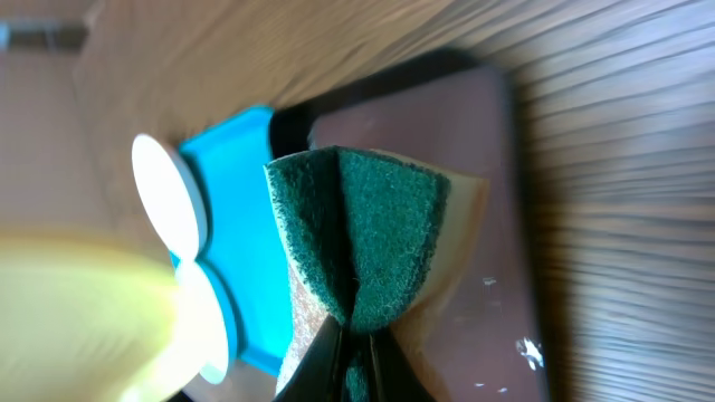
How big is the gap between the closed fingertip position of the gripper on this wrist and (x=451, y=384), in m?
0.21

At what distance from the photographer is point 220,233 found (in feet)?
1.58

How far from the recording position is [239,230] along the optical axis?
0.44m

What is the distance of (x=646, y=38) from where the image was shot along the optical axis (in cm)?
15.0

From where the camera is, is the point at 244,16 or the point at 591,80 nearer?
the point at 591,80

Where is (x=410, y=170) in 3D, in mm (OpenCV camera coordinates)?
(14, -7, 90)

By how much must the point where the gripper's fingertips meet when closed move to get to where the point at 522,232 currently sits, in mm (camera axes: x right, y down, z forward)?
(94, -16, 108)

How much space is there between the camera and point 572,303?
19.5cm

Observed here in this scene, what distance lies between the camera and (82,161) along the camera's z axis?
90.4 centimetres

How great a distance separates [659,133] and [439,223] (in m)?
0.13

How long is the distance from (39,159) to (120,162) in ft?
0.91

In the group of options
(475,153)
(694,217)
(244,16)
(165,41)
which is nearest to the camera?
(694,217)

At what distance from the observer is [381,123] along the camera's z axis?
252 millimetres

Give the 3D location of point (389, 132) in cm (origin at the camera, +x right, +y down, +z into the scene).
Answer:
(2.4, -4.6, 25.0)

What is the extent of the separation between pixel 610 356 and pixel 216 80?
0.42 m

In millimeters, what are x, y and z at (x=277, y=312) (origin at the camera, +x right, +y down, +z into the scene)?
(-90, 132, 423)

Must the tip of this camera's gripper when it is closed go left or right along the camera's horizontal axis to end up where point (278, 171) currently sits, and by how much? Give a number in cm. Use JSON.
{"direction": "left", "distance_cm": 1.9}

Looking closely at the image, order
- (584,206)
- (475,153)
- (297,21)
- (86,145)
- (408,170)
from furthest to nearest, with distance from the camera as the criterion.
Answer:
(86,145) → (297,21) → (475,153) → (584,206) → (408,170)

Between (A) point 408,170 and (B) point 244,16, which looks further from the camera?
(B) point 244,16

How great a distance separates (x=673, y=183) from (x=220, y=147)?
0.41m

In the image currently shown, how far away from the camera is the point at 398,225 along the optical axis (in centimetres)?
8.8

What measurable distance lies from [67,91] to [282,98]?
87.2 cm

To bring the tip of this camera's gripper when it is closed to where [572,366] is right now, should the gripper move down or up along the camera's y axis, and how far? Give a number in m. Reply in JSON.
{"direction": "down", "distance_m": 0.060}

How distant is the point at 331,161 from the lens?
0.10 m

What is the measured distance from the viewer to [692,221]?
0.15 m

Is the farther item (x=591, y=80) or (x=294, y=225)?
(x=591, y=80)

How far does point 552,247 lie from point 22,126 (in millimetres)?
1100
